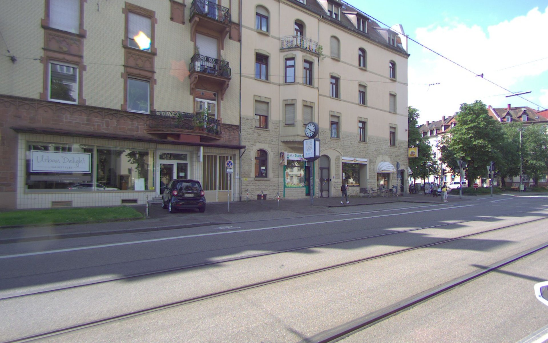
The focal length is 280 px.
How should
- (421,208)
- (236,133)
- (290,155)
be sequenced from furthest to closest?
(290,155) → (236,133) → (421,208)

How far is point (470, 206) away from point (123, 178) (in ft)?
72.4

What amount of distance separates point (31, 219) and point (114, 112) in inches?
307

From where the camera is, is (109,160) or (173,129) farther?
(109,160)

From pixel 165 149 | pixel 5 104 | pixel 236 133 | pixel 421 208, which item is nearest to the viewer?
pixel 5 104

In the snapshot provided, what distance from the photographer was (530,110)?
71.8 meters

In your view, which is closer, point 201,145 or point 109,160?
point 201,145

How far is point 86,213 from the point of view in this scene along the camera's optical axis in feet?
34.5

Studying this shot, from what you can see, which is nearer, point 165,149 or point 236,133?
point 165,149

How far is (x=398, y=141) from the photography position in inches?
1214

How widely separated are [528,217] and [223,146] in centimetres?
1612

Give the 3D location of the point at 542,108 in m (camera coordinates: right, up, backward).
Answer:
(65.12, 15.30, -68.69)

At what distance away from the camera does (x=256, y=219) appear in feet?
39.0

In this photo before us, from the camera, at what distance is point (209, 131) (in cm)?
1772

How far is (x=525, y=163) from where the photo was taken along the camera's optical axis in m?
50.5

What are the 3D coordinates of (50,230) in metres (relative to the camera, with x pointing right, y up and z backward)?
(-6.81, -1.64, -8.47)

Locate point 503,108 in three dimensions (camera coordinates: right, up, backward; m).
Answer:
(60.50, 16.65, -74.75)

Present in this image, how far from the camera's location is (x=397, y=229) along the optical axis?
872cm

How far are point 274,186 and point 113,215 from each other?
12.3 meters

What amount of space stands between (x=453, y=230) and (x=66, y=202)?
16778mm

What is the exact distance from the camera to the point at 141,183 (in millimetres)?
16216

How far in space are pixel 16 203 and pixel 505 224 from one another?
20076mm

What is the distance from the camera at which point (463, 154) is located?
4145cm
